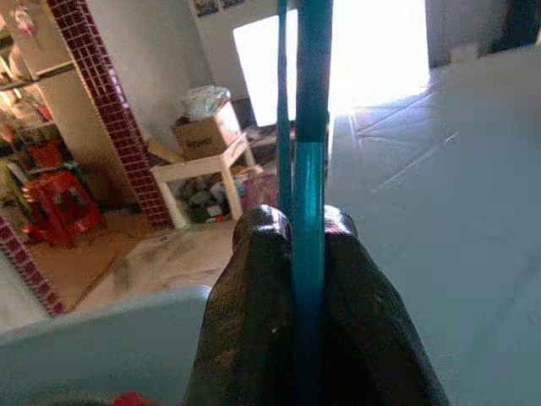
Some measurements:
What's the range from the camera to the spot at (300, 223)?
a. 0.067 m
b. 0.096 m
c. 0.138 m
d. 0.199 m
a

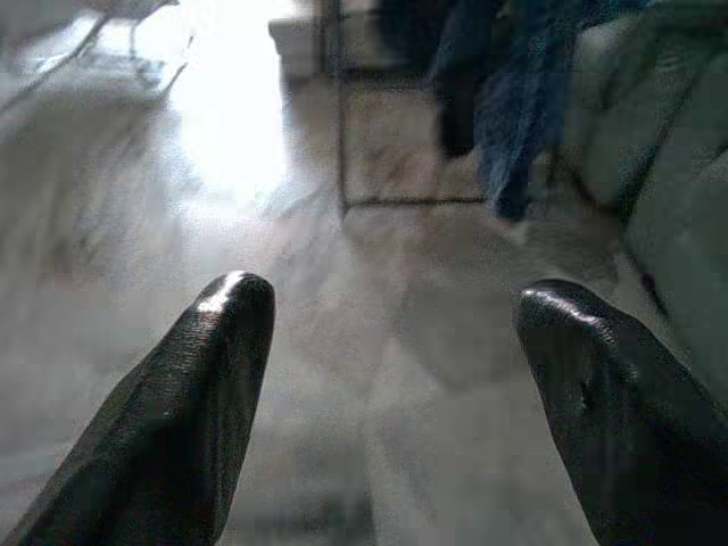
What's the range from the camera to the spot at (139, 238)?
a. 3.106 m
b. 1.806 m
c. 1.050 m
c

